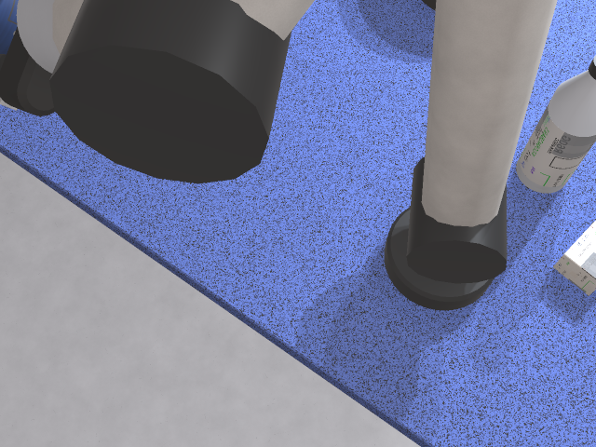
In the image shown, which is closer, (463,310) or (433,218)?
(433,218)

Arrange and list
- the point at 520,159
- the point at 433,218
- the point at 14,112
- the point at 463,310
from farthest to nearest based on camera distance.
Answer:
the point at 14,112 > the point at 520,159 > the point at 463,310 > the point at 433,218

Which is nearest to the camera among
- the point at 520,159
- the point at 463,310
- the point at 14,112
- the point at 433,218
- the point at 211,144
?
the point at 211,144

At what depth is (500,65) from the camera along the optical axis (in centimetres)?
41.7

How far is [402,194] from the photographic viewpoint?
800 millimetres

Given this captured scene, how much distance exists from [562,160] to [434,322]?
23.7cm

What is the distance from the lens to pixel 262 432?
1.408m

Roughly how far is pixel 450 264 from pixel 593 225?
0.212 m

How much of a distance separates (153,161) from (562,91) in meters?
0.525

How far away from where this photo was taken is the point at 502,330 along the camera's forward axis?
0.717 meters

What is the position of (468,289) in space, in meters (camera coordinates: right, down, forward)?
(0.186, 0.072, 0.703)

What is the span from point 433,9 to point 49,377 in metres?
1.137

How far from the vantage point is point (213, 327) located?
1.521 m

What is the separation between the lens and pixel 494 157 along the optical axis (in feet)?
1.678

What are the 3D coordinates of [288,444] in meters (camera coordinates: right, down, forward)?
(-0.021, 0.479, 1.396)

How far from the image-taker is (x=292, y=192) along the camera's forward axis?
0.801m

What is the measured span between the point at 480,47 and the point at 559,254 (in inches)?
16.94

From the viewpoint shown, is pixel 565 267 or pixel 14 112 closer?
pixel 565 267

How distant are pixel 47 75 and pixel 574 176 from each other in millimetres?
653

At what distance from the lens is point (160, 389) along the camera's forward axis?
145.2 cm

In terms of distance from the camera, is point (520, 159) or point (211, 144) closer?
point (211, 144)

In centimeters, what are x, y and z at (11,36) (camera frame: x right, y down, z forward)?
(-21.7, -14.2, 48.9)

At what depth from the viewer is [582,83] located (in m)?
0.663
